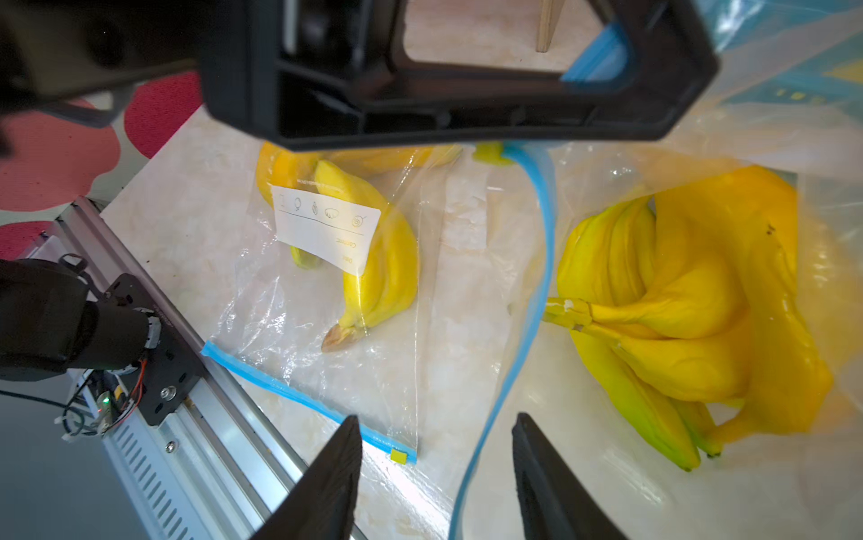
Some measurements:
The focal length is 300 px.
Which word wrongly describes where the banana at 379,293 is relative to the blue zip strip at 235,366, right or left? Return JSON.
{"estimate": "left"}
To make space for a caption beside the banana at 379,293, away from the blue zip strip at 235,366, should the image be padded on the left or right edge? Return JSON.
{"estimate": "right"}
